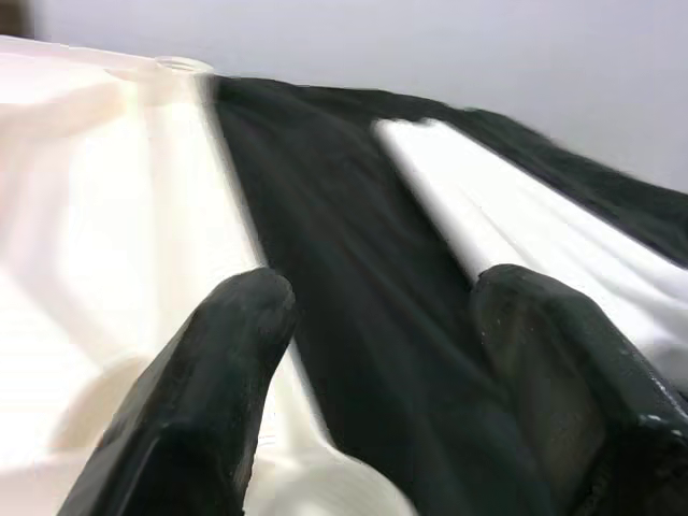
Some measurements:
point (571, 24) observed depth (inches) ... 31.6
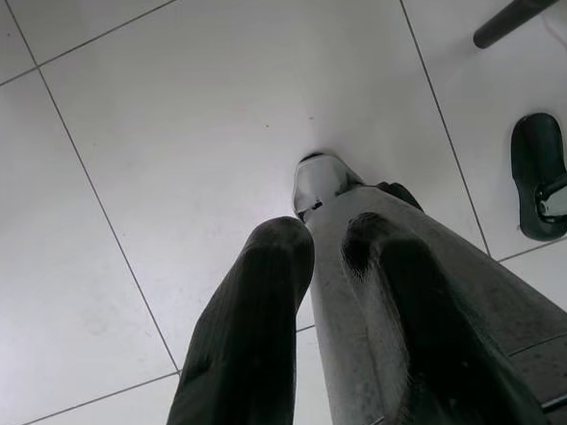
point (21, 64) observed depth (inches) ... 25.5
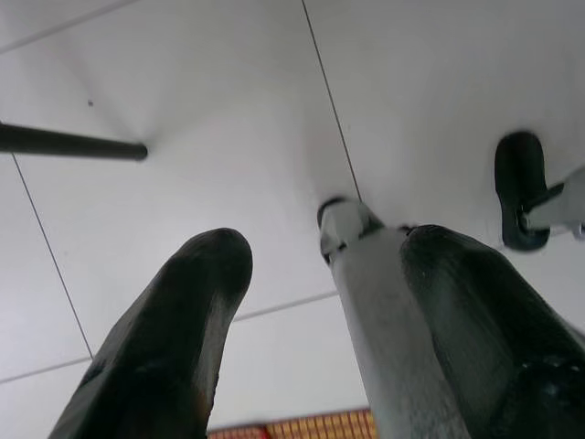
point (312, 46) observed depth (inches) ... 22.5
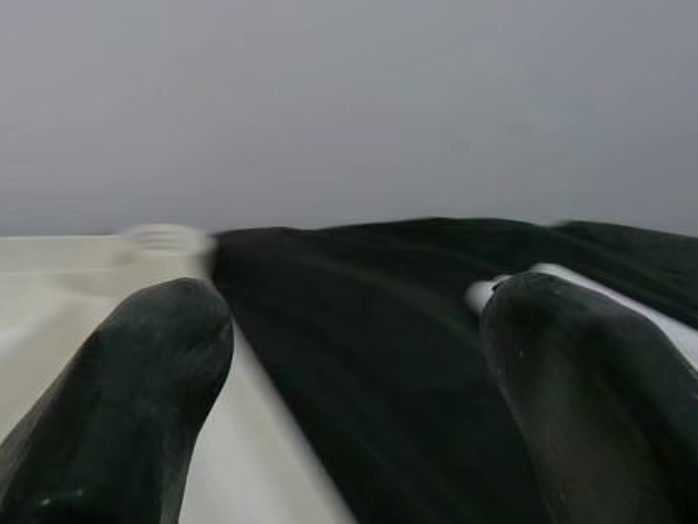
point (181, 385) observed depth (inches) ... 2.9
